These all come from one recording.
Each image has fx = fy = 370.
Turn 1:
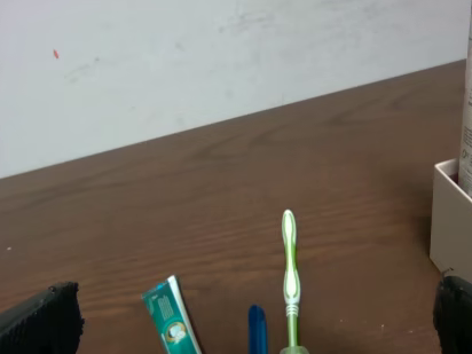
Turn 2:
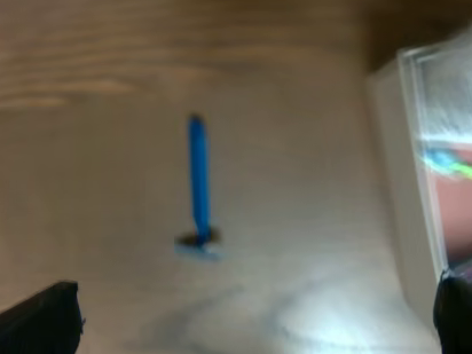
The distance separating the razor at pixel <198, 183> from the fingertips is 226 mm.
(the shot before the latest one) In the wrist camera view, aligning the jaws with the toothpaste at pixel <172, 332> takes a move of 58 mm left and 161 mm down.
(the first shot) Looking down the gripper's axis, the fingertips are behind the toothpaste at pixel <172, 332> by 123 mm.
